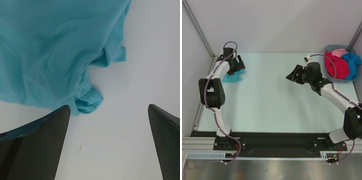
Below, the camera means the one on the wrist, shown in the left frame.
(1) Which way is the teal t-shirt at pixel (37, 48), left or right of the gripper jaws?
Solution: left
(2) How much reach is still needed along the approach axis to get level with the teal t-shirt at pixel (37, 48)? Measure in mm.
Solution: 69
